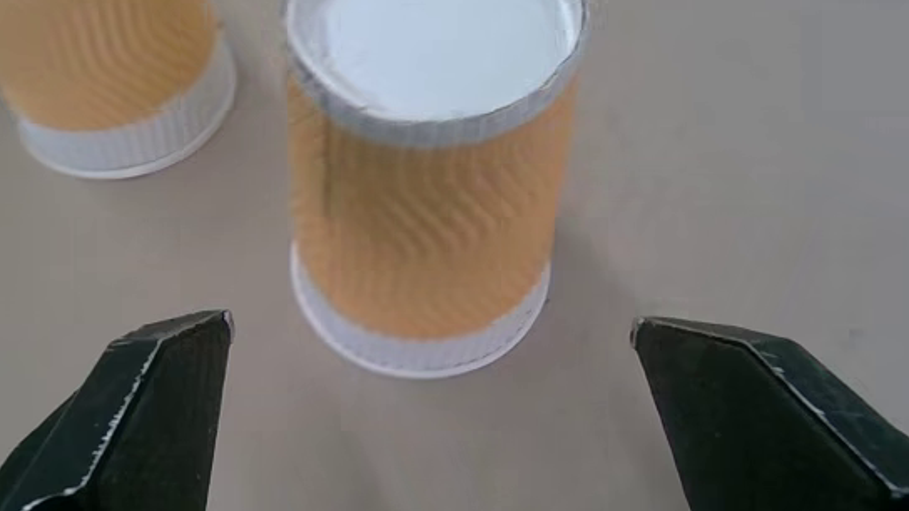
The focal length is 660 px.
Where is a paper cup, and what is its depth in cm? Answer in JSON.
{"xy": [436, 22], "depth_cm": 11.8}
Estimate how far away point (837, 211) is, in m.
0.194
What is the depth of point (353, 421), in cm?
16.3
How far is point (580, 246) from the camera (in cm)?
18.8
